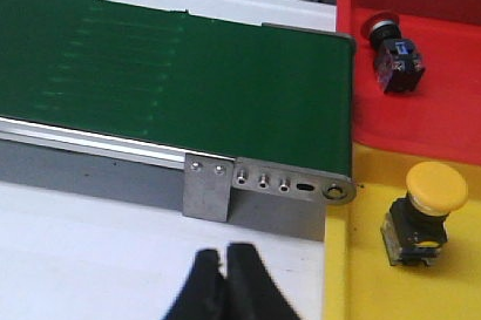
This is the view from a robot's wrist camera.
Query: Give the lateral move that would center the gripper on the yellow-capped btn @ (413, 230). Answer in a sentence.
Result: The sideways correction needed to align the end effector with the yellow-capped btn @ (413, 230) is 12.2 cm right.
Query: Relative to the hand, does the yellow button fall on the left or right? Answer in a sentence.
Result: In the photo, the yellow button is found to the right of the gripper.
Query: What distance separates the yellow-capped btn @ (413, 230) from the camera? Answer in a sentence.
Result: The estimated depth of the yellow-capped btn @ (413, 230) from the camera is 38.1 cm.
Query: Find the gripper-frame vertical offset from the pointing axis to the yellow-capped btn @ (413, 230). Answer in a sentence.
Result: The up/down offset of the yellow-capped btn @ (413, 230) from the tool axis, in the gripper frame, is 12.2 cm down.
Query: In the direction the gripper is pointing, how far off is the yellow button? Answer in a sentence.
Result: The approach-axis offset between the TCP and the yellow button is 22.5 cm.
